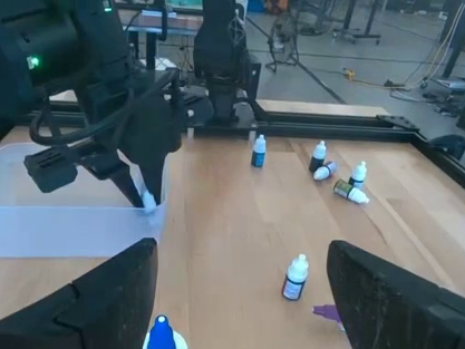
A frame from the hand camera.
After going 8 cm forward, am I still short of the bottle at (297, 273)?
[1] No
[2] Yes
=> 2
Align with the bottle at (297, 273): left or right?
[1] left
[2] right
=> 2
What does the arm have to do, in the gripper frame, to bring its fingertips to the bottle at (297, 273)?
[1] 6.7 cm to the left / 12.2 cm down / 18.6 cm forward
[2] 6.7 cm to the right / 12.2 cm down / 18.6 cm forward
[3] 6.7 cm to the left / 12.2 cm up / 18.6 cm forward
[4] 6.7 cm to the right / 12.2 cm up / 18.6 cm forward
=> 2
